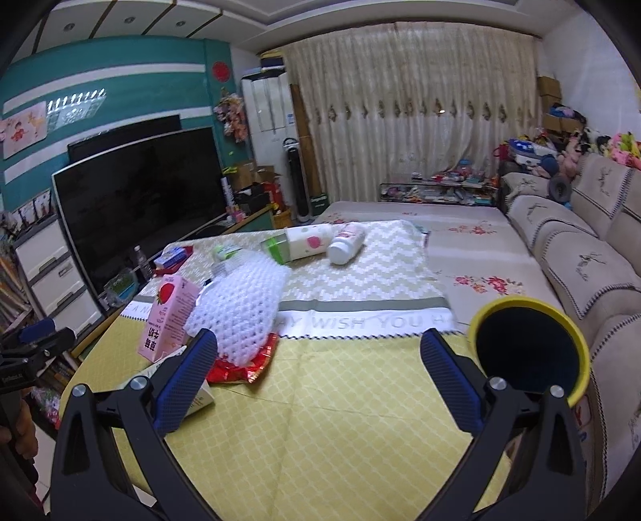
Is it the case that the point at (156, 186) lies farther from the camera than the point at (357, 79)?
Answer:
No
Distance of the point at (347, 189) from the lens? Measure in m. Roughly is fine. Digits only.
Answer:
2.9
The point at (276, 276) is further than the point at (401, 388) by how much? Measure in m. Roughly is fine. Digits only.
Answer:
0.1
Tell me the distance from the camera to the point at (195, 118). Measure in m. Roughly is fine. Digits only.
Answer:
1.8
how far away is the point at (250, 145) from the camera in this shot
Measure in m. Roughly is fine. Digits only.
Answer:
2.5
